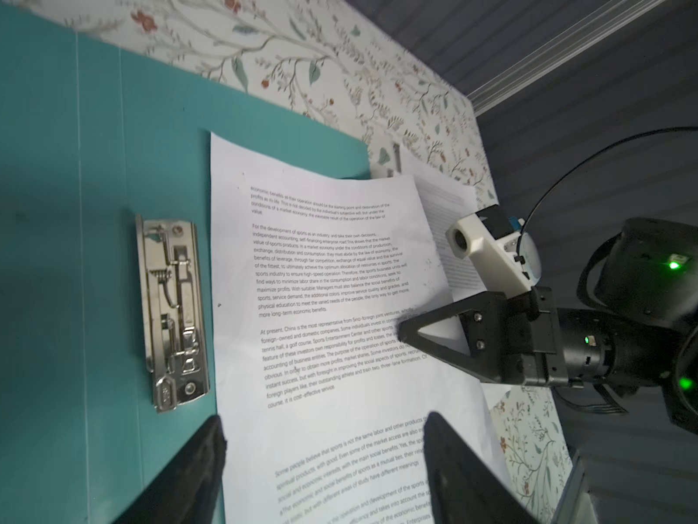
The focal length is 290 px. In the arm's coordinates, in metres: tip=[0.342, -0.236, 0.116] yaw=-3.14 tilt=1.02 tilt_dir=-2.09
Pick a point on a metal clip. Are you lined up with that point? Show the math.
Metal clip: at (167, 246)
Going straight down, the gripper lands at: (205, 411)
Gap right in the image ≈ -0.036 m
Gap up in the image ≈ 0.085 m
Image right, in the arm's axes = (cos(yaw), sin(yaw)) = (cos(-3.14), sin(-3.14)) = (-1.000, -0.002)
Image up, in the arm's axes = (-sin(yaw), cos(yaw)) = (0.002, -1.000)
Move = gap right × image right + gap up × image up = -0.036 × (-1.000, -0.002) + 0.085 × (0.002, -1.000) = (0.036, -0.085) m
Target = tip + move = (0.342, -0.236) + (0.036, -0.085) = (0.378, -0.321) m
Distance to move = √(0.036² + (-0.085)²) = 0.092 m
Lined up (within 0.02 m)? 0.092 ≥ 0.02, so no
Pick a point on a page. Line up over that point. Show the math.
Page: at (327, 264)
Going straight down, the gripper lands at: (205, 411)
Gap right in the image ≈ 0.089 m
Gap up in the image ≈ 0.103 m
Image right, in the arm's axes = (cos(yaw), sin(yaw)) = (cos(-3.14), sin(-3.14)) = (-1.000, -0.002)
Image up, in the arm's axes = (-sin(yaw), cos(yaw)) = (0.002, -1.000)
Move = gap right × image right + gap up × image up = 0.089 × (-1.000, -0.002) + 0.103 × (0.002, -1.000) = (-0.089, -0.103) m
Target = tip + move = (0.342, -0.236) + (-0.089, -0.103) = (0.253, -0.339) m
Distance to move = √((-0.089)² + (-0.103)²) = 0.136 m
Already lined up (within 0.02 m)? 0.136 ≥ 0.02, so no
